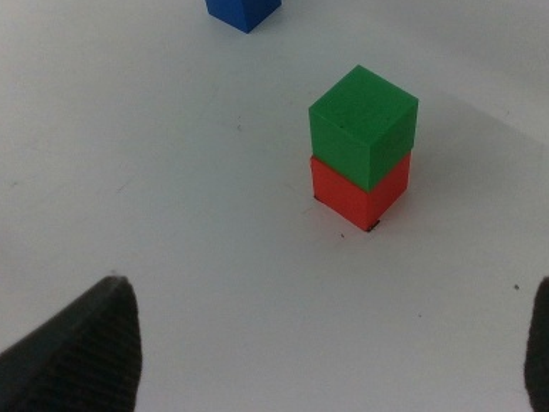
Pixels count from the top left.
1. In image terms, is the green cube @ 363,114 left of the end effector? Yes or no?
No
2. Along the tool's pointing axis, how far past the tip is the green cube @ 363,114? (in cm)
28
